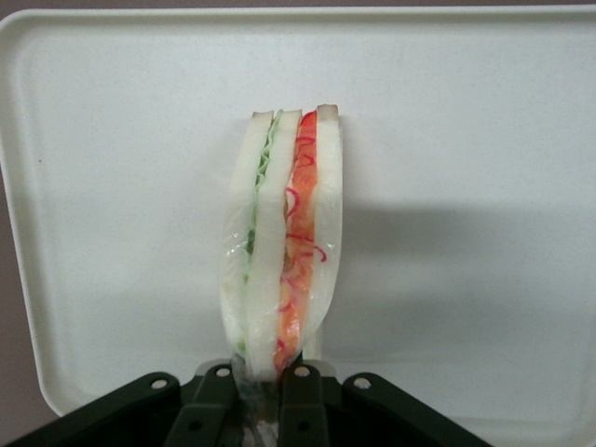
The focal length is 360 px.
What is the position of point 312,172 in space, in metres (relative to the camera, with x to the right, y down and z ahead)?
(0.005, -0.023, 0.147)

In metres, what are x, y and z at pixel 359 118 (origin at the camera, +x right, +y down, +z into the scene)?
(0.034, -0.062, 0.205)

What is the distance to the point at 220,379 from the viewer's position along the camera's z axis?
0.114 metres

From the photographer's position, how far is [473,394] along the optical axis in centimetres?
24.0

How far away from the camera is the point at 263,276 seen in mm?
130

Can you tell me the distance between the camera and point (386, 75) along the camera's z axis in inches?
7.85

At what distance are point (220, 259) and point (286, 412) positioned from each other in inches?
2.50

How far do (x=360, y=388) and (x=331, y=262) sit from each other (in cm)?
4.6

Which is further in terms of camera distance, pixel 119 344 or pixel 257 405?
pixel 119 344

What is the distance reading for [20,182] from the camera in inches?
8.91

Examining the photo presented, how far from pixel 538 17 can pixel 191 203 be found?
0.711ft

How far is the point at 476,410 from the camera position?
24.2cm

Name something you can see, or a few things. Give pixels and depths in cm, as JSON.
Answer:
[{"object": "tray", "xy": [465, 141], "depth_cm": 20.4}]

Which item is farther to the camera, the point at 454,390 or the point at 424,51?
the point at 454,390

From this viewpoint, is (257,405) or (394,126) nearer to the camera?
(257,405)

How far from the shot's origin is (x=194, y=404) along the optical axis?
9.5cm

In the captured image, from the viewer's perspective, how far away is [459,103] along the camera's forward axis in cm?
20.0

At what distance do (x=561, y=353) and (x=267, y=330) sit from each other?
0.211 m
